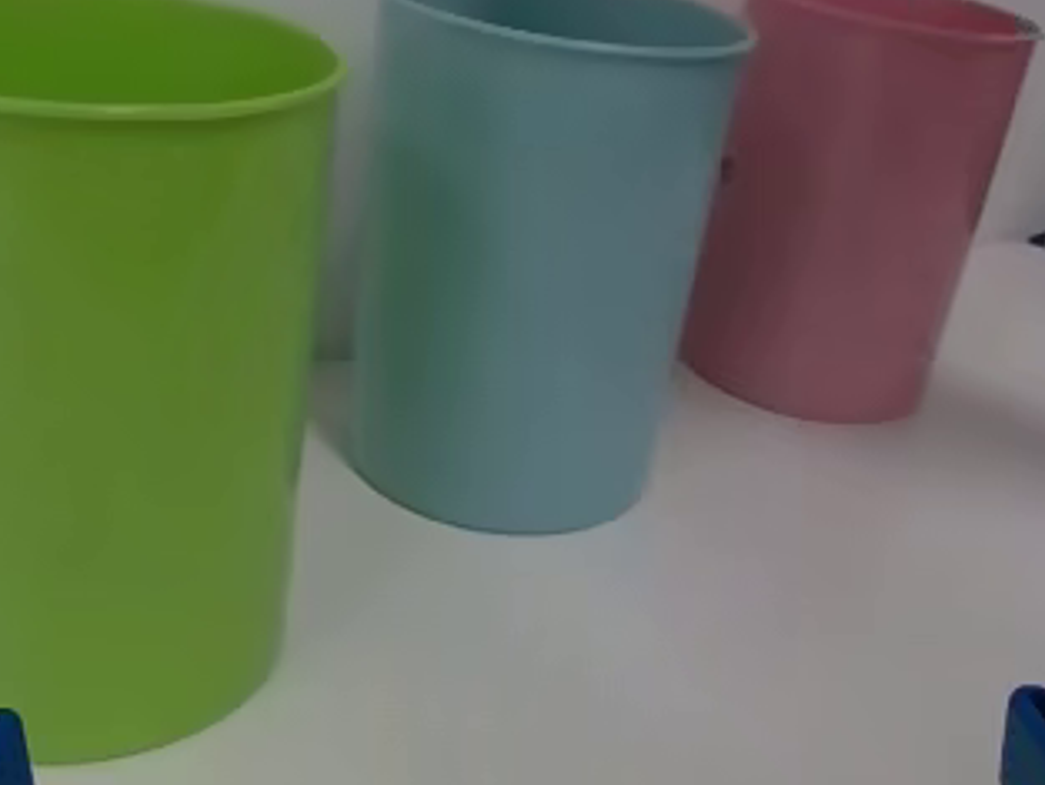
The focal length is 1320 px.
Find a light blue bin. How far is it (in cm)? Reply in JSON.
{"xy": [535, 202], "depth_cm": 47.4}
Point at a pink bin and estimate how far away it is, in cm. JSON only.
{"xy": [859, 165], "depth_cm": 61.4}
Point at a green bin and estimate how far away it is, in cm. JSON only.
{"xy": [68, 305], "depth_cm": 33.3}
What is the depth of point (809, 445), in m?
0.653
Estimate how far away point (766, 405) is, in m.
0.681
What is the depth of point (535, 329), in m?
0.503
